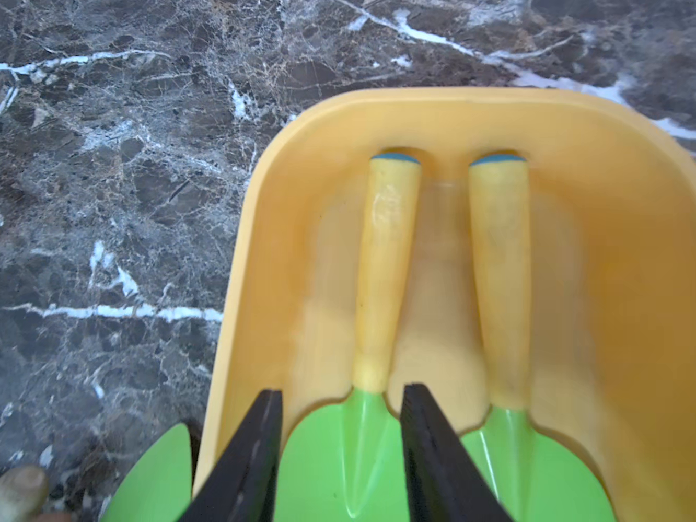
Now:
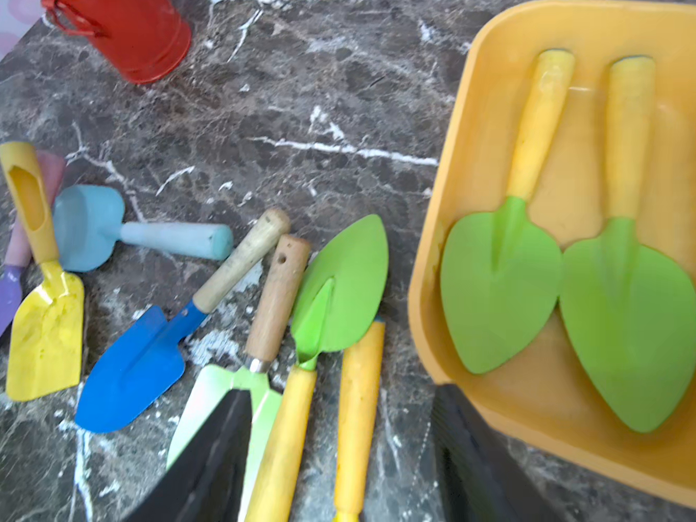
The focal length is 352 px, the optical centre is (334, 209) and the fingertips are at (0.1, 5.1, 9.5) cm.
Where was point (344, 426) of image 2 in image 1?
out of view
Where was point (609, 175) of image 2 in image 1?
[485, 341]
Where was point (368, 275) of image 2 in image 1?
out of view
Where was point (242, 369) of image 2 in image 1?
out of view
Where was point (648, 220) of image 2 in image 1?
[542, 382]
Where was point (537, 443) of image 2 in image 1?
out of view
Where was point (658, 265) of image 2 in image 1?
[562, 464]
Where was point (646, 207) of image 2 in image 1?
[537, 369]
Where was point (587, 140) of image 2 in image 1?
[455, 263]
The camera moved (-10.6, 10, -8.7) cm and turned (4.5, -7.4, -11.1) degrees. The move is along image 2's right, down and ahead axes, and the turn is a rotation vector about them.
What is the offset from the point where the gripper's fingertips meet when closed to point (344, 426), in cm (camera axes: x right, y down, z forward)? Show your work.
In image 1: out of view, so can't triangulate
Estimated depth: about 21.0 cm
Right of the camera: about 0.6 cm
Down from the camera: about 12.1 cm
Offset = (right, down, depth) - fingertips = (0.6, 12.1, 21.0) - (0.1, 5.1, 9.5) = (0.5, 7.0, 11.5) cm
Between the fingers? no
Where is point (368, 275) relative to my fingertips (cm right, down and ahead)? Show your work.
In image 1: out of view, so can't triangulate
Estimated depth: about 23.2 cm
Right of the camera: about 2.3 cm
Down from the camera: about 4.1 cm
Offset = (right, down, depth) - fingertips = (2.3, 4.1, 23.2) - (0.1, 5.1, 9.5) = (2.2, -1.0, 13.7) cm
Between the fingers? no
